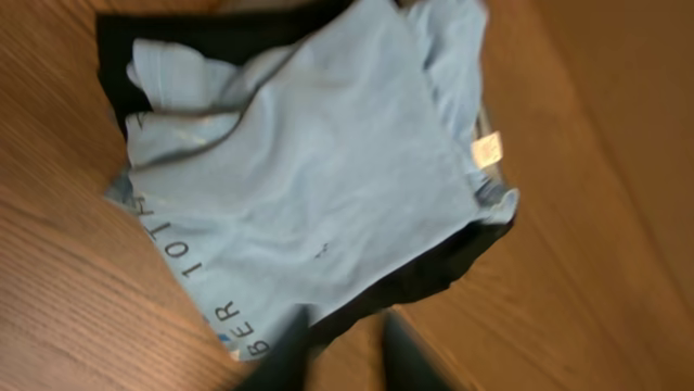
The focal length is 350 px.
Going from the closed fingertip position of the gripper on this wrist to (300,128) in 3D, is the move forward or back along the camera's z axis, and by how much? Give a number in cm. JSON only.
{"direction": "forward", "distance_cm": 13.8}

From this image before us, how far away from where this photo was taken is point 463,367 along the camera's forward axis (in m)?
0.48

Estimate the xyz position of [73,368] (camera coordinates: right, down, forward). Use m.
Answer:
(-0.249, 0.156, 0.316)

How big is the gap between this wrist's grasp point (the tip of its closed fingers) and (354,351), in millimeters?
353

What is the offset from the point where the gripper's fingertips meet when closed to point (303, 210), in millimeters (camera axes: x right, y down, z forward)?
(-31, -24, 154)

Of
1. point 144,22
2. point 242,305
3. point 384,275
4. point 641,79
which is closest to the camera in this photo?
point 144,22

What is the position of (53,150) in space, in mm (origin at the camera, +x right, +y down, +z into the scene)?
(-244, -38, 289)

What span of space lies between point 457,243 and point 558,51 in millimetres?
331

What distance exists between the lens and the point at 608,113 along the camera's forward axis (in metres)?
0.47

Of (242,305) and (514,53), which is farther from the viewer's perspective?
(514,53)

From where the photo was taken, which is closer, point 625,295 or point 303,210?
point 303,210

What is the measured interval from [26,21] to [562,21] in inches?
21.16

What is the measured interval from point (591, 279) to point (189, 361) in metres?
0.57

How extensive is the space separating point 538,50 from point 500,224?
28.5 centimetres

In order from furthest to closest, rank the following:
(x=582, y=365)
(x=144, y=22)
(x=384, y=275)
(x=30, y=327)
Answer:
(x=582, y=365), (x=30, y=327), (x=384, y=275), (x=144, y=22)

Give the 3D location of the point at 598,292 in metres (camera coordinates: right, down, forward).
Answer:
(0.397, 0.153, 0.554)

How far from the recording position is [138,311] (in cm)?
32.8

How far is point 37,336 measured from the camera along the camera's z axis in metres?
0.30

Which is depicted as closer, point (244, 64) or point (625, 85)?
point (244, 64)

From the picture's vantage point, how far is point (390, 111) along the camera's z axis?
25.2cm

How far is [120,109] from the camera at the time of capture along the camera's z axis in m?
0.22

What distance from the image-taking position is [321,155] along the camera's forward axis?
0.799ft

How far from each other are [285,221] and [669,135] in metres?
0.48

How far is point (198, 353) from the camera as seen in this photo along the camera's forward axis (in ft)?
1.16

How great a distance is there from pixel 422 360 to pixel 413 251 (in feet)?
0.70

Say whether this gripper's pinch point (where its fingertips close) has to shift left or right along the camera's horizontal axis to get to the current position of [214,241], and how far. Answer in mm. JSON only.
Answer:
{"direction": "left", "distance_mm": 88}

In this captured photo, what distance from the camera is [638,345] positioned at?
0.61 m
